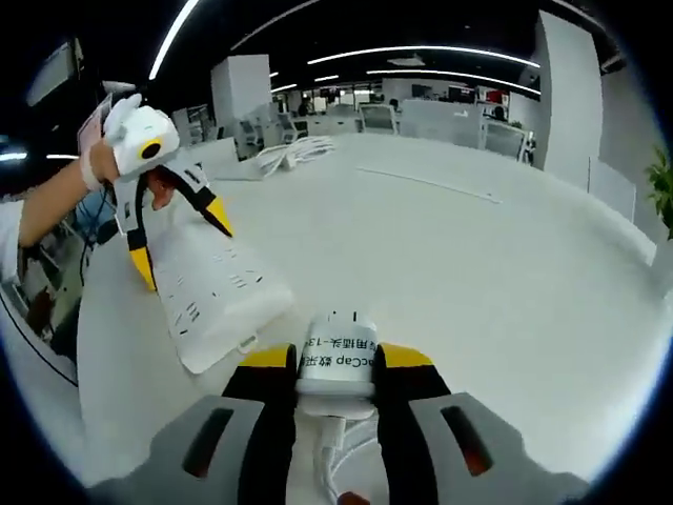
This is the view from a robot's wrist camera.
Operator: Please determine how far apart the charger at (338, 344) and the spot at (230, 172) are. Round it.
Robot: 59 cm
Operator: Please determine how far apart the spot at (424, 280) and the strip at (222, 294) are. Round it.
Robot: 15 cm
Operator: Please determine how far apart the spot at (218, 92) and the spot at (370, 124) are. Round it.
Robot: 393 cm
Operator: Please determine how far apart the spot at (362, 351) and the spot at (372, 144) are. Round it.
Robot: 70 cm
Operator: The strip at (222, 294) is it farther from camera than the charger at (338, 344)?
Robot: yes
